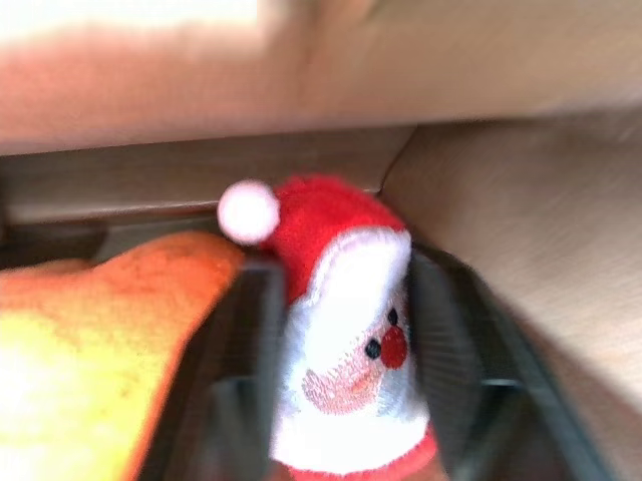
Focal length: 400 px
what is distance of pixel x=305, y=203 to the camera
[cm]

9.6 cm

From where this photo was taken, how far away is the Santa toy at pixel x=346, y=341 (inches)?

3.3 in

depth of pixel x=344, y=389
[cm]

8.7 cm

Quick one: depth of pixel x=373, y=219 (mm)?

88 mm

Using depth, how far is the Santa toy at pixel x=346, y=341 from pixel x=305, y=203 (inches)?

1.3 in

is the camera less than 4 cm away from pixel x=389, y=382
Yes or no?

no

